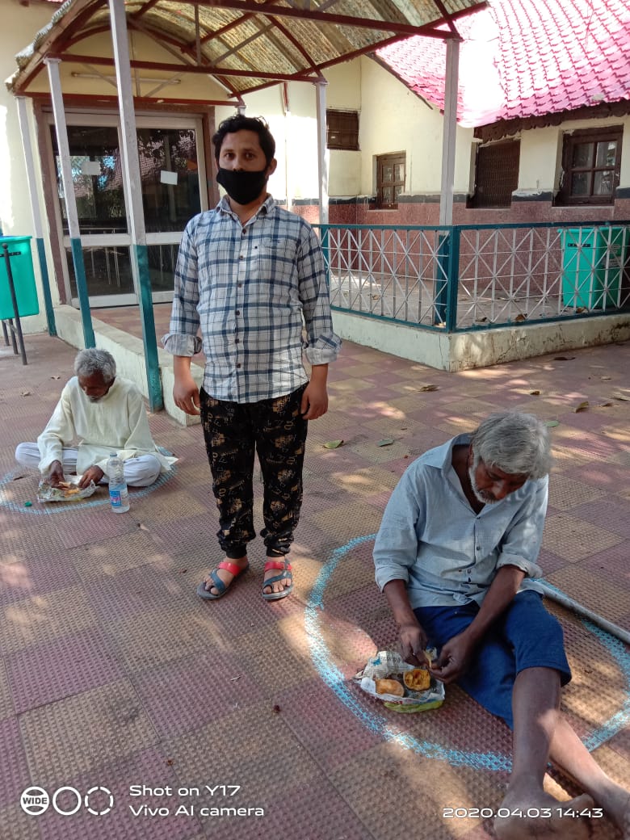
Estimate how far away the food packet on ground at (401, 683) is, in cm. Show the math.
Edge pixels: (368, 660), (438, 707)
Real size: about 29.8 cm
Size in the image = sqrt((438 - 368)^2 + (707 - 660)^2) = 84 px
Focal length: about 660 px
Distance from the camera = focal length * real size / size in the image = 660 * 29.8 / 84 = 234.1 cm
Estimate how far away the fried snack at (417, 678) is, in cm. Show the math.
Edge pixels: (402, 679), (431, 679)
Real size: about 10.0 cm
Size in the image = 431 - 402 = 29 px
Distance from the camera = focal length * real size / size in the image = 660 * 10.0 / 29 = 227.6 cm
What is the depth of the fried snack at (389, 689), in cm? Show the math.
Edge pixels: (375, 685), (404, 688)
Real size: about 10.3 cm
Size in the image = sqrt((404 - 375)^2 + (688 - 685)^2) = 29 px
Distance from the camera = focal length * real size / size in the image = 660 * 10.3 / 29 = 234.4 cm
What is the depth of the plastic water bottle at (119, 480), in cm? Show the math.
Edge pixels: (114, 454), (120, 513)
Real size: about 34.7 cm
Size in the image = sqrt((120 - 114)^2 + (513 - 454)^2) = 59 px
Distance from the camera = focal length * real size / size in the image = 660 * 34.7 / 59 = 388.2 cm
